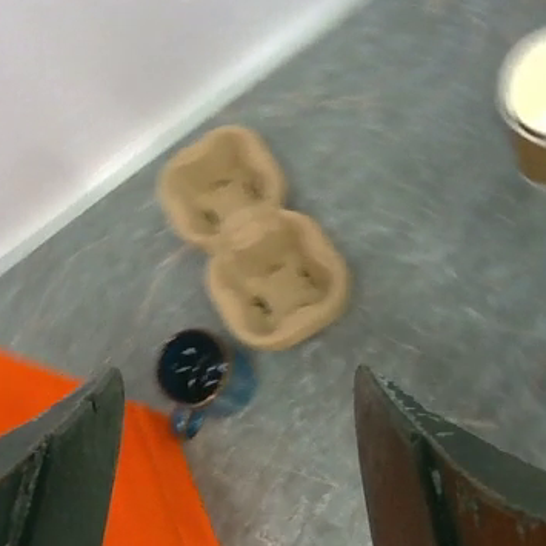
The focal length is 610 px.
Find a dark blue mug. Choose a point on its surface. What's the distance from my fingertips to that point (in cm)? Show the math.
Where the fingertips would meet: at (237, 379), depth ~ 14.9 cm
Dark blue mug: at (206, 374), depth ~ 48.3 cm
Forward = object depth - fingertip depth = 48.3 - 14.9 = 33.4 cm
Right of the fingertips ~ -2.8 cm
Down from the fingertips ~ 3.8 cm
Straight-line distance = sqrt(forward**2 + right**2 + down**2) = sqrt(33.4**2 + (-2.8)**2 + 3.8**2) = 33.7 cm
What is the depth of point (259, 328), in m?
0.49
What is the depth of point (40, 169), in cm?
63.0
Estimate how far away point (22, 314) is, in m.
0.65
